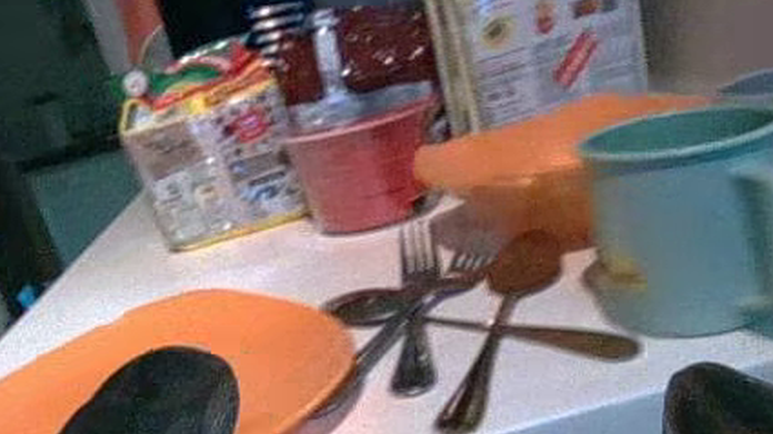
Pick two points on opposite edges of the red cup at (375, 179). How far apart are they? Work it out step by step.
True size ≈ 8.0 cm
Opposite edges: (359, 122), (388, 223)
Apparent size = sqrt((388 - 359)^2 + (223 - 122)^2) = 105 px
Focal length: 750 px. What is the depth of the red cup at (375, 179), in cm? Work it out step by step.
Distance = focal length * true size / apparent size = 750 * 8.0 / 105 = 57.1 cm
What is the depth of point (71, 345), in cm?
44.9
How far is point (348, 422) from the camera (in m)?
0.31
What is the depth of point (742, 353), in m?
0.29
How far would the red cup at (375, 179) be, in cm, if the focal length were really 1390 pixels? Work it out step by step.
Distance = focal length * true size / apparent size = 1390 * 8.0 / 105 = 105.9 cm
